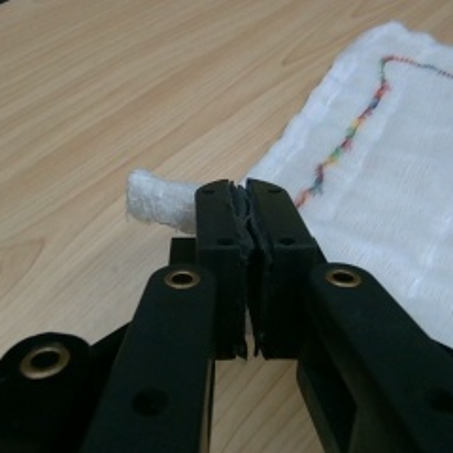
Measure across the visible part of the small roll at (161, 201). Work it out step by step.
True span ≈ 1.4 cm
Edge pixels: (156, 223), (167, 181)
Apparent span = √((167 - 156)² + (223 - 181)²) = 43 px
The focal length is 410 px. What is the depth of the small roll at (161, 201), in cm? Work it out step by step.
Distance from the camera = focal length × true span / apparent span = 410 × 1.4 / 43 = 13.3 cm
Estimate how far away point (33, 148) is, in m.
0.211
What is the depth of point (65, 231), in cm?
18.4
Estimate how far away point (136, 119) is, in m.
0.223
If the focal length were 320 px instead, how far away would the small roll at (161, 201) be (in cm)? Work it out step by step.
Distance from the camera = focal length × true span / apparent span = 320 × 1.4 / 43 = 10.4 cm
